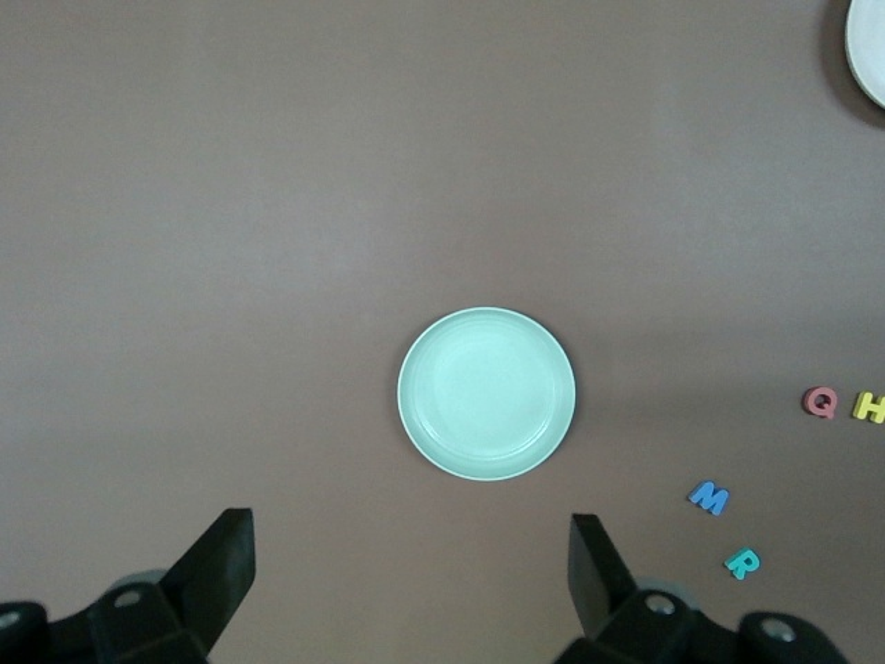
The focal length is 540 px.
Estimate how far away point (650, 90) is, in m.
0.583
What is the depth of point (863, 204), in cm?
58.5
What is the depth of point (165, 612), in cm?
10.0
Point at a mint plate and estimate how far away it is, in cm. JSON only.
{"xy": [484, 394], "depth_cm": 62.4}
